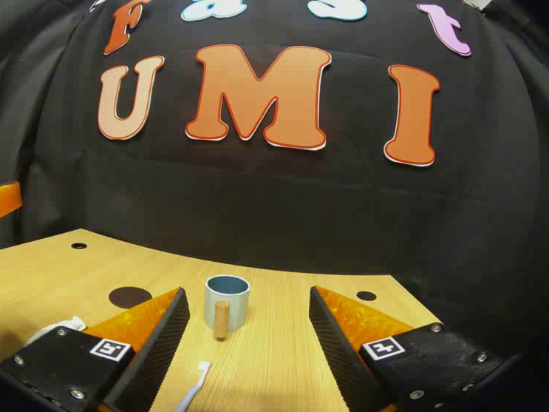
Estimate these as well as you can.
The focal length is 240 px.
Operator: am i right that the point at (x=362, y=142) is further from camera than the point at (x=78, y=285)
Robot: yes
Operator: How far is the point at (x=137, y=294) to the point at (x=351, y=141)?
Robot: Roughly 63.9 cm.
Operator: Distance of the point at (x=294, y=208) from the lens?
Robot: The depth is 62.2 cm.
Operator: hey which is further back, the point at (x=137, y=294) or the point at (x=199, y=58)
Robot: The farther one is the point at (x=199, y=58).
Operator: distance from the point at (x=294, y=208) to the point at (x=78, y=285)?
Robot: About 57.8 cm, straight-line.
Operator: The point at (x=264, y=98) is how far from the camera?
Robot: Around 54.2 cm.
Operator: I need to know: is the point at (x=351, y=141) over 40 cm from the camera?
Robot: yes
